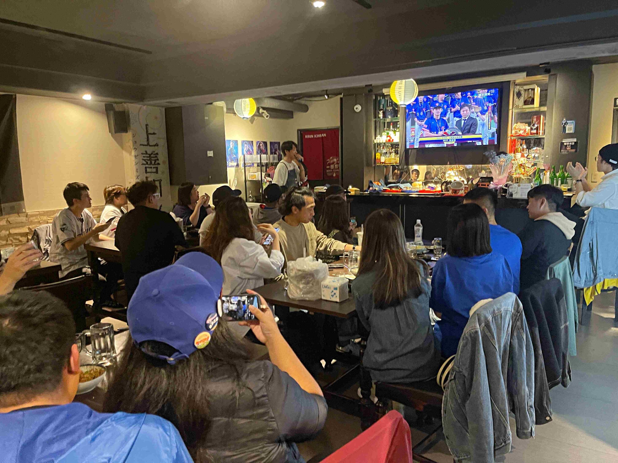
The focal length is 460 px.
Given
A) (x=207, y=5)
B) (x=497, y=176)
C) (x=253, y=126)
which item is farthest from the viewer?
(x=253, y=126)

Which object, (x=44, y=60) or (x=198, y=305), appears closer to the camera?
(x=198, y=305)

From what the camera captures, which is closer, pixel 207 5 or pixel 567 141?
pixel 207 5

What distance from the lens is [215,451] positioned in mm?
1140

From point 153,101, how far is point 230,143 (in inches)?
133

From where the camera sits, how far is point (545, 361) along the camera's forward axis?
2.44 meters

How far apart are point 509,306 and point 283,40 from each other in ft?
14.4

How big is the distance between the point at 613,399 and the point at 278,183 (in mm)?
5657

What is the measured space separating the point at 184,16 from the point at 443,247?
3329 millimetres

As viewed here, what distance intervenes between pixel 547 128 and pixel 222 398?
24.5 ft

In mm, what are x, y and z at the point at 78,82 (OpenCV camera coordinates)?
(-2919, -1891, 5785)

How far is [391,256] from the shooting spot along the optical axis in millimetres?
2197

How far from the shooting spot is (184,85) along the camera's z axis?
20.3 ft

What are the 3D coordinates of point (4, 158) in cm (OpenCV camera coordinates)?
(-367, -88, 551)

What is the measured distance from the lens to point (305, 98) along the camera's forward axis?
35.1 feet

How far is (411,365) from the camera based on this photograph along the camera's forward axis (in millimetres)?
2166

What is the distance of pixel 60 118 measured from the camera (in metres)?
6.12

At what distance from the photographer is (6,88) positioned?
525cm

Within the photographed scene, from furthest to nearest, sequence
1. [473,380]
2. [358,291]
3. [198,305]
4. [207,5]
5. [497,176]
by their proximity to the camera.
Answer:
[497,176] → [207,5] → [358,291] → [473,380] → [198,305]

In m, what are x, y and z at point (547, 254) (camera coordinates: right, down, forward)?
(1.75, 0.17, 3.33)

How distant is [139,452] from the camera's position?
73 cm

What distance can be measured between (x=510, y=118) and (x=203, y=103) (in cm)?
508

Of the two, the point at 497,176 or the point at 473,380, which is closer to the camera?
the point at 473,380
